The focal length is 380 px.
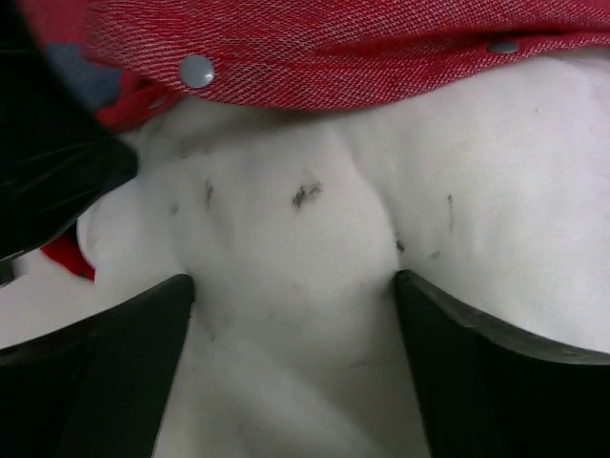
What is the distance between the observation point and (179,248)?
17.1cm

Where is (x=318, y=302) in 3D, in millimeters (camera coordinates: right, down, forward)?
(6, 31, 158)

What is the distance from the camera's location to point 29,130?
0.107m

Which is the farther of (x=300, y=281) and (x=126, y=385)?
(x=300, y=281)

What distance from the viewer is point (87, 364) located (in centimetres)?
7.8

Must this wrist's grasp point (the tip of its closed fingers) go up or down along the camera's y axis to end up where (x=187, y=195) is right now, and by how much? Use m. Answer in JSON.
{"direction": "up", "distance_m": 0.034}

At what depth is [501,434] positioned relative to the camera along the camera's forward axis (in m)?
0.069

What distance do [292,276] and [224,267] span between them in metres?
0.031

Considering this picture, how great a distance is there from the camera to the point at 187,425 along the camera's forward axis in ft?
0.562

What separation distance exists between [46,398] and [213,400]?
0.114m

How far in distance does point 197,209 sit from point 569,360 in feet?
0.471

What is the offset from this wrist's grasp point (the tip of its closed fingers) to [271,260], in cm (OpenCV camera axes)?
(-0.9, -0.6, 0.9)

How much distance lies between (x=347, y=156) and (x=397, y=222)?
0.121 feet

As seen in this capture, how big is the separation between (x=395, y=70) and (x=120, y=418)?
5.16 inches

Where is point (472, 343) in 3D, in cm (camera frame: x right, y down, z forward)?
(3.7, 2.5, 8.1)

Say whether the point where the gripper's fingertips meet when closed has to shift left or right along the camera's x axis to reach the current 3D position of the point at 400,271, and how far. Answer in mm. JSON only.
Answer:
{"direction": "right", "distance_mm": 42}

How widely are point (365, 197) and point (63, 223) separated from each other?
11.2 centimetres

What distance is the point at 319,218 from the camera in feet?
0.515

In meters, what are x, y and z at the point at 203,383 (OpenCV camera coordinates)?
(-0.046, 0.070, 0.171)

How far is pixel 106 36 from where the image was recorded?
112 millimetres

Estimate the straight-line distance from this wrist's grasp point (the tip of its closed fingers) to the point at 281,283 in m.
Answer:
0.011

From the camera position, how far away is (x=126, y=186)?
16.7 cm

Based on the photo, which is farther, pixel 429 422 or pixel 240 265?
pixel 240 265

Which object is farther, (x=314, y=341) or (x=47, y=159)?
(x=314, y=341)

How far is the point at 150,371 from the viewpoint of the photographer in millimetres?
108
